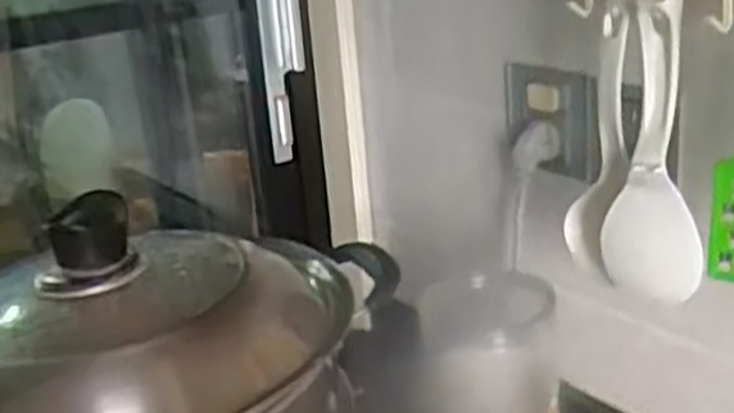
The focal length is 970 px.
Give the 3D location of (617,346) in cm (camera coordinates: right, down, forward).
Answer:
(20.4, 11.4, 78.0)

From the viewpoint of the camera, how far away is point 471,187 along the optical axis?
3.170ft

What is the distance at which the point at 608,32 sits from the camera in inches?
23.39

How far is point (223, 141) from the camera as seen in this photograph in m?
1.946

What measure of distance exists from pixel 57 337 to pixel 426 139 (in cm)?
56.0

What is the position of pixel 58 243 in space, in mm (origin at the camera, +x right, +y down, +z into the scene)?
(-159, 19, 512)

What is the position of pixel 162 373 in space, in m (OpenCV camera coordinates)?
(-0.102, 0.084, 0.494)

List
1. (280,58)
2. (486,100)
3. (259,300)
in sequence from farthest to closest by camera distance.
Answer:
(280,58) > (486,100) > (259,300)

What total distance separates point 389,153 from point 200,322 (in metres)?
0.546

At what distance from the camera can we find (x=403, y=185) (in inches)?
39.74

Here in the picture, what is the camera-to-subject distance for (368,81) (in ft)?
3.329

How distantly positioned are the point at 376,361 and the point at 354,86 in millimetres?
363

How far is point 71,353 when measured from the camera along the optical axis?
480mm

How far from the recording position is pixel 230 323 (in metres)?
0.508

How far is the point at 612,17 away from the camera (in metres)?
0.583

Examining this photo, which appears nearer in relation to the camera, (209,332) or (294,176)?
(209,332)

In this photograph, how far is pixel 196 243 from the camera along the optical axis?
58.9 cm

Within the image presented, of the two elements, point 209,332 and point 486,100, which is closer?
point 209,332

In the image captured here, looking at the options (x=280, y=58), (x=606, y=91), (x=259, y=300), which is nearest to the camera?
(x=259, y=300)

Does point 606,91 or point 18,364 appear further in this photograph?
point 606,91

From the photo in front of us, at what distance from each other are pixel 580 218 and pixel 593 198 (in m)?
0.021

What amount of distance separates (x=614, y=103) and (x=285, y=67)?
47.7cm

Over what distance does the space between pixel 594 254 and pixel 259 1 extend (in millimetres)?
491
